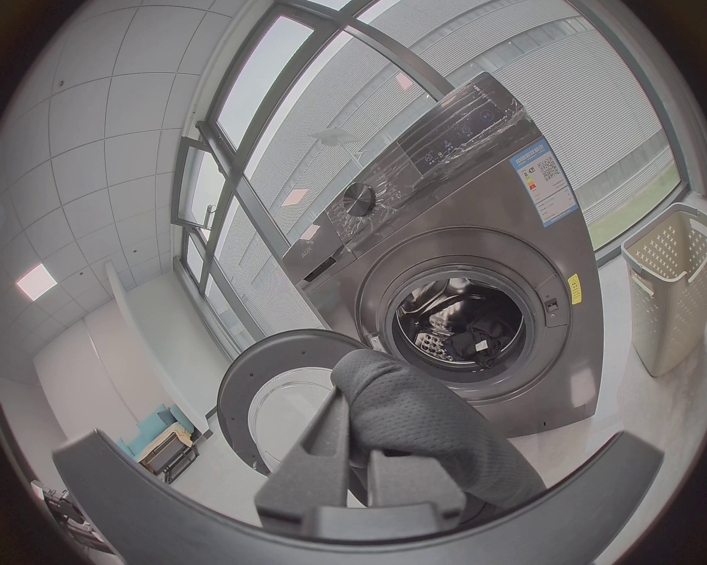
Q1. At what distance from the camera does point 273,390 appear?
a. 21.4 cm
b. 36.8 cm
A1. b

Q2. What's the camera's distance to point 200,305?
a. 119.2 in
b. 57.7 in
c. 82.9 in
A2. a

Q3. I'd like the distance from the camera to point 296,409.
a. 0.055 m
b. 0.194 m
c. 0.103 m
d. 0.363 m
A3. d

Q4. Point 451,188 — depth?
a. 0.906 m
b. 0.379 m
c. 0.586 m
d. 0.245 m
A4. d

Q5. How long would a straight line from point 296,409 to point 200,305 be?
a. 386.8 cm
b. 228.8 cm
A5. a

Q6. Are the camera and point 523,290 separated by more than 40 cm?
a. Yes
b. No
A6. b

